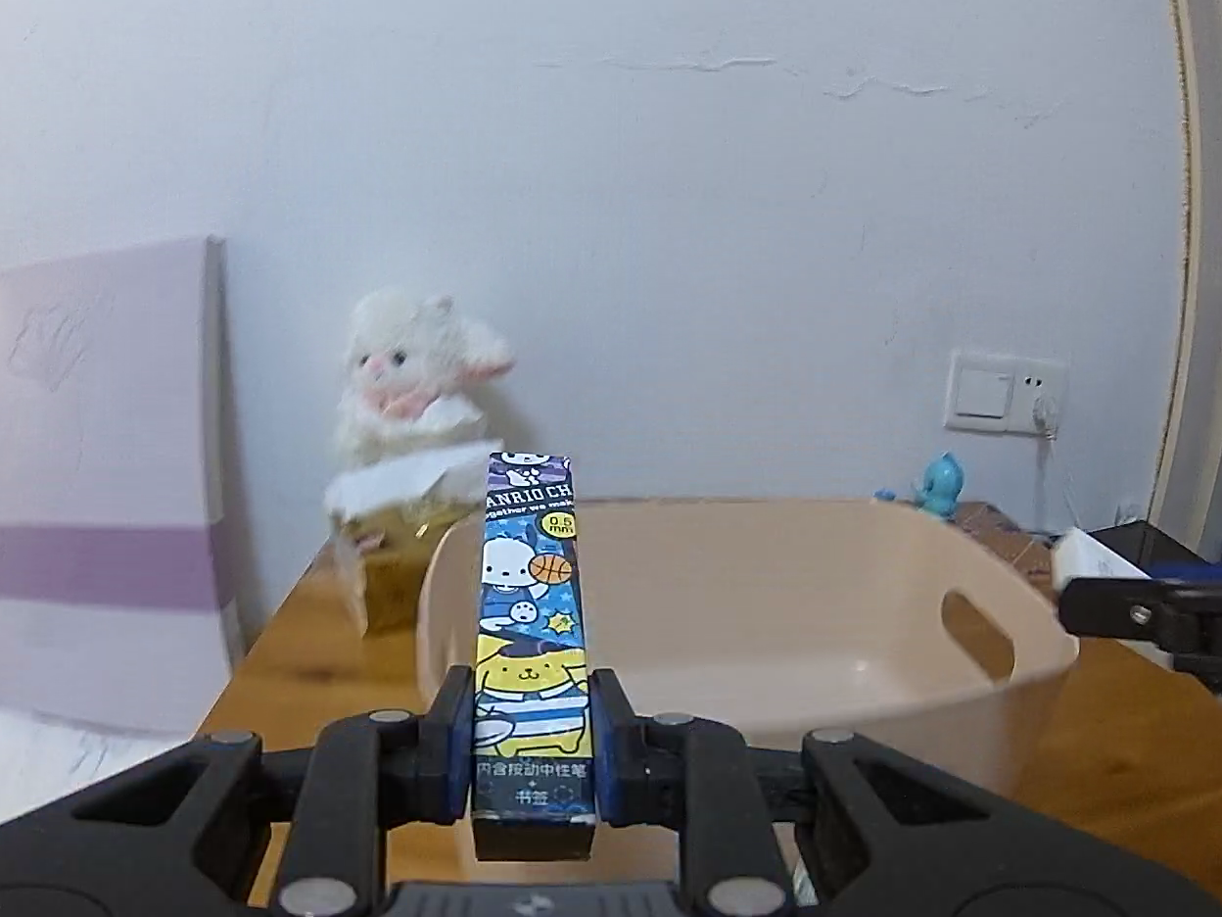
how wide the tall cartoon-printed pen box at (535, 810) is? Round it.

2cm

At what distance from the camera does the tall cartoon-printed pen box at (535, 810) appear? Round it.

11cm

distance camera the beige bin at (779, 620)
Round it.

45cm

